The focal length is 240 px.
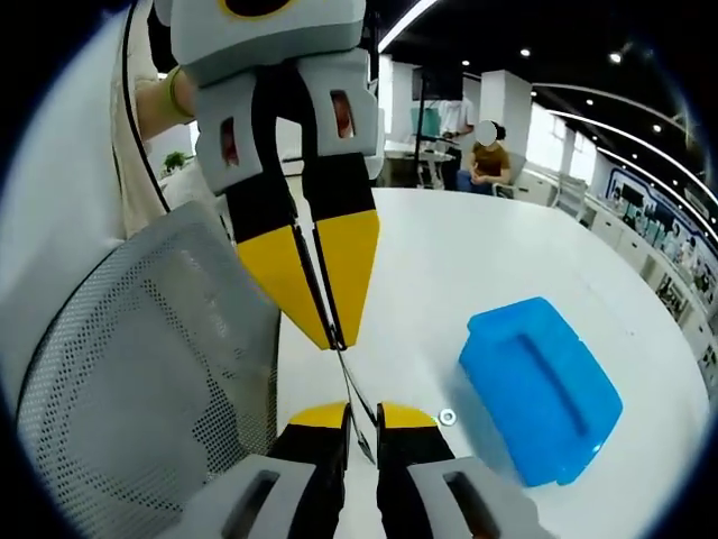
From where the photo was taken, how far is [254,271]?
0.237ft

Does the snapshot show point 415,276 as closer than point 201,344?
No

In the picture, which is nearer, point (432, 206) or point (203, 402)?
point (203, 402)

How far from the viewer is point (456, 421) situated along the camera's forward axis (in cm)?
16.4

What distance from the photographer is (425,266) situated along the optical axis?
1.122 ft

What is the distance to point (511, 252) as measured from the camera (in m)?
0.40

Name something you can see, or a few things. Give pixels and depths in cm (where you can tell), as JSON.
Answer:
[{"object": "washer", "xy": [448, 419], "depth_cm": 16.6}, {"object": "tweezers", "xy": [349, 387]}, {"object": "blue container", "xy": [539, 387], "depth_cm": 17.5}]

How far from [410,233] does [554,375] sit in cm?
33.9

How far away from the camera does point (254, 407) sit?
0.18 m

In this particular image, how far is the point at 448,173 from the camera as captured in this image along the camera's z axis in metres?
2.01

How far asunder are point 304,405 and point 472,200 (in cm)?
72.7

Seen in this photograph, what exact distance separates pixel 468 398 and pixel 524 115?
14.242 ft

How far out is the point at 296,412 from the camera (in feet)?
0.55

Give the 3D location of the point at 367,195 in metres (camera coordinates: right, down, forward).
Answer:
(0.002, -0.029, 0.072)

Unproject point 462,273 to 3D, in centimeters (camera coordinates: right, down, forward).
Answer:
(15.1, -2.0, 33.3)

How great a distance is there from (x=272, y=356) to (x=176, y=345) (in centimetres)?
10.4

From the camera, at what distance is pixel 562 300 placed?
28.7cm
